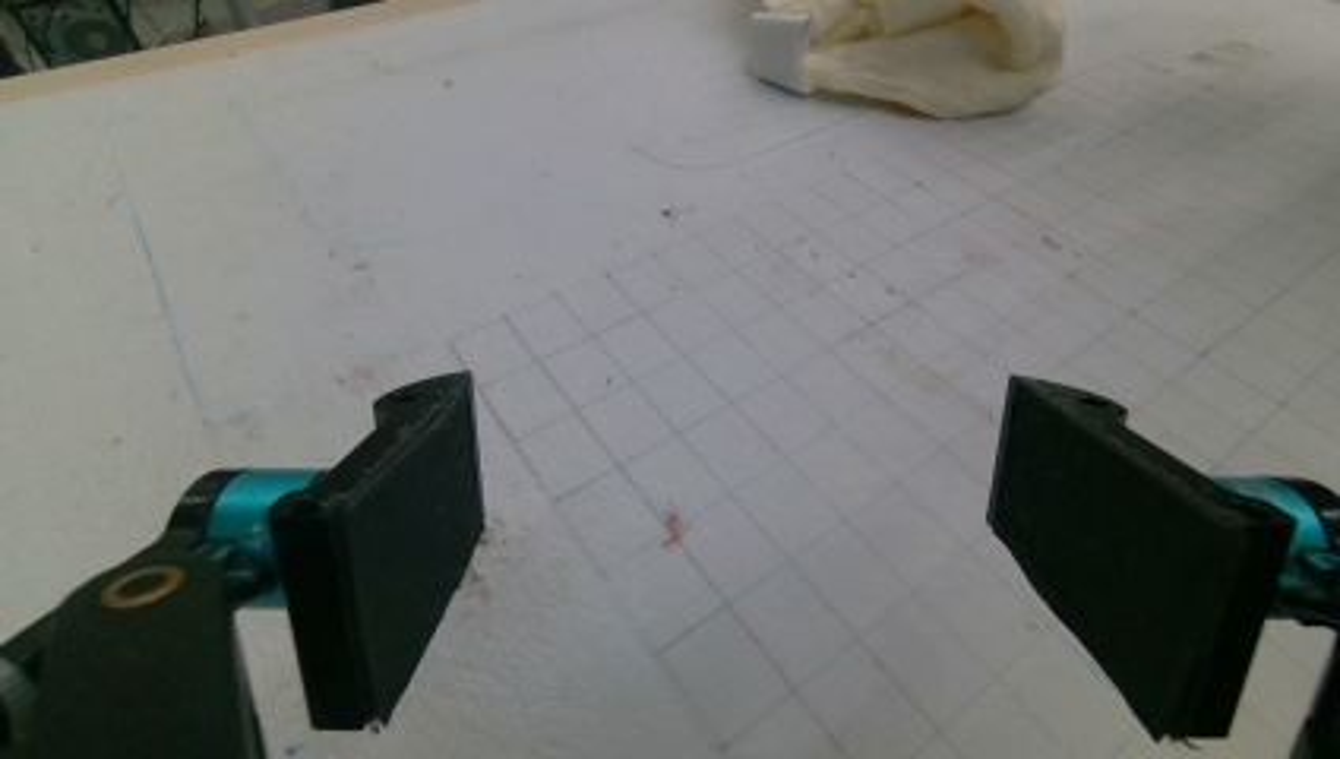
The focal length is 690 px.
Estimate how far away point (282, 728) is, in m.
0.139
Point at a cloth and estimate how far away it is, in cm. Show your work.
Position in the image: (956, 58)
Edges: (750, 58), (1060, 58)
Apparent size = 1060 − 750 = 310 px
Physical size ≈ 14.6 cm
Distance = focal length × physical size / apparent size = 690 × 14.6 / 310 = 32.5 cm
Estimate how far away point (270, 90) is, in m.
0.332
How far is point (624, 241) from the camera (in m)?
0.256
